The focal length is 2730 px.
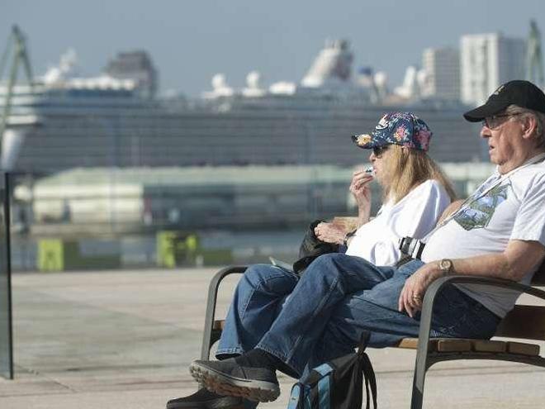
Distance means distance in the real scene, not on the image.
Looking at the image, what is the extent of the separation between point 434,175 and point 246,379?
48.9 inches

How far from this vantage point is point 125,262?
3825 centimetres

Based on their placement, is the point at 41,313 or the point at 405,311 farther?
the point at 41,313

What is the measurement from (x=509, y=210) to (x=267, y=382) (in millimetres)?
758

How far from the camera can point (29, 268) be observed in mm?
38131

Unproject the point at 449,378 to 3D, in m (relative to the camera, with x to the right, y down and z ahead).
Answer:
(0.63, 0.62, 9.66)

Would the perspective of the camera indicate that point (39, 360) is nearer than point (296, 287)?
No

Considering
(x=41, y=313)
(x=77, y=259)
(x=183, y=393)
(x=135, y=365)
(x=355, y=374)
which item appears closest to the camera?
(x=355, y=374)

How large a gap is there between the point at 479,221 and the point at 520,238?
287 mm

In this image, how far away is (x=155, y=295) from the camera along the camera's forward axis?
67.0 feet

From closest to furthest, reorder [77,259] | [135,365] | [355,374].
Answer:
[355,374]
[135,365]
[77,259]

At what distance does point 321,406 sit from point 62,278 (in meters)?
21.2

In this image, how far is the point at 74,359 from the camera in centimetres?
1186

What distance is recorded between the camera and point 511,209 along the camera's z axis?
21.9ft

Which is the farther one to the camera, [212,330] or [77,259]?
[77,259]

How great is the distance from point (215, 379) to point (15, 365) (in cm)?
514

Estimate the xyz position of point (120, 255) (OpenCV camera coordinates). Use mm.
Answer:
(-2163, 727, 38754)

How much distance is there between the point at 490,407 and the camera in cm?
815

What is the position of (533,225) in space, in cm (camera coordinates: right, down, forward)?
(62, 5, 651)

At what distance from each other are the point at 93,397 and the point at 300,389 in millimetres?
2736

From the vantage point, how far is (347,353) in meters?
6.76

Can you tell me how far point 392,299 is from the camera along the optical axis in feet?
21.7

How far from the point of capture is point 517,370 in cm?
1002
